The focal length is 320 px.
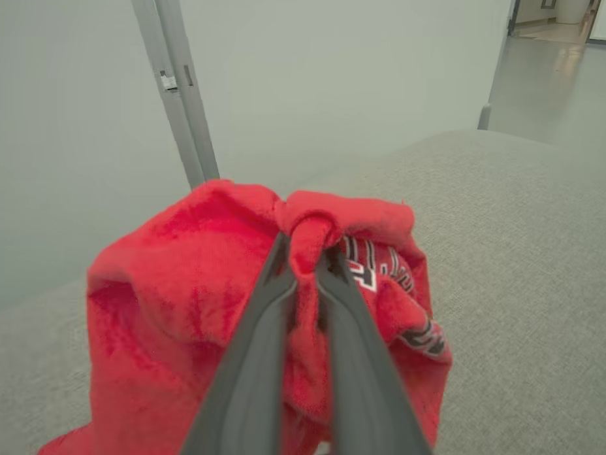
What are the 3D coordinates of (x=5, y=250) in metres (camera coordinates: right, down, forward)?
(-0.494, 0.038, 0.509)

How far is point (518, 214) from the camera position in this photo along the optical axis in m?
0.351

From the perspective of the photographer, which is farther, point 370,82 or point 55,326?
point 370,82

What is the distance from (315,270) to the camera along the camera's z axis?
0.085 metres

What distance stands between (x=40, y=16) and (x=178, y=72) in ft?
0.652

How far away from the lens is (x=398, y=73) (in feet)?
2.666

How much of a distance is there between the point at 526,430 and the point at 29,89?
2.175ft

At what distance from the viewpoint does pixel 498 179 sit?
417 mm

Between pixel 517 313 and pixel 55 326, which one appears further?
pixel 55 326

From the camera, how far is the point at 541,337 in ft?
0.767

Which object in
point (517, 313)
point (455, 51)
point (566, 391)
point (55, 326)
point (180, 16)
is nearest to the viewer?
point (566, 391)

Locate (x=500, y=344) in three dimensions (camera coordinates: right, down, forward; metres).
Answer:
(0.142, 0.084, 0.230)

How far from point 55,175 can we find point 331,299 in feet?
1.965

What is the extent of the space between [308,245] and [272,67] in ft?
2.082

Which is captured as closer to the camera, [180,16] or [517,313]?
[517,313]

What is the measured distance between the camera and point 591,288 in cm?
26.6

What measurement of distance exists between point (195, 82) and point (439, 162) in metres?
0.441

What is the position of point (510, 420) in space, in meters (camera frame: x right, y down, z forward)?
(0.126, 0.117, 0.193)

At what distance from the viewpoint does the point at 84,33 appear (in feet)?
1.441

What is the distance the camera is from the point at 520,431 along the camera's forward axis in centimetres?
18.8

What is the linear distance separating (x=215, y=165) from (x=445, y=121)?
2.471 ft

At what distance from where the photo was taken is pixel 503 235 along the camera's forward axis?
322 millimetres

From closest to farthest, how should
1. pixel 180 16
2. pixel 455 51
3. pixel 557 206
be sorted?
pixel 557 206 → pixel 180 16 → pixel 455 51
